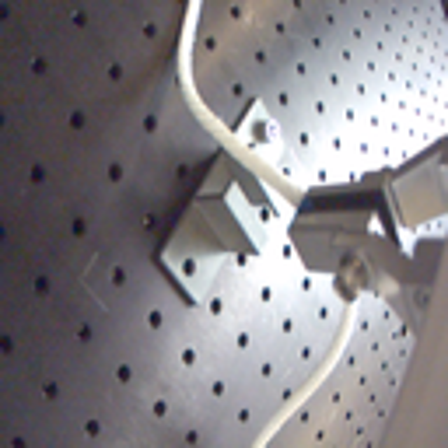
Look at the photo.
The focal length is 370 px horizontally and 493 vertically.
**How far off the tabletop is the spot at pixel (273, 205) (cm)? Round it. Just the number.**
3

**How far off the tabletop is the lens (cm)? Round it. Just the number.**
16

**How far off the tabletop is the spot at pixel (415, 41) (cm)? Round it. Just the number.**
0

